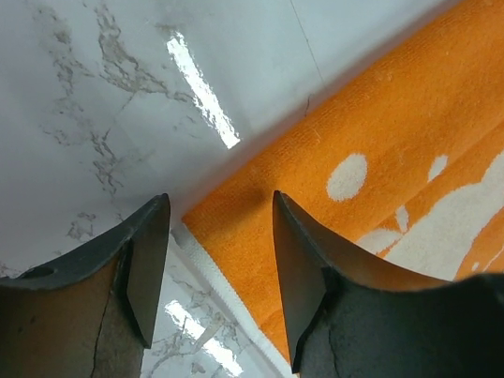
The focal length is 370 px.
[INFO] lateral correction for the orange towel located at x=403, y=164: right
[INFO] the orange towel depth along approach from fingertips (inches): 1.5
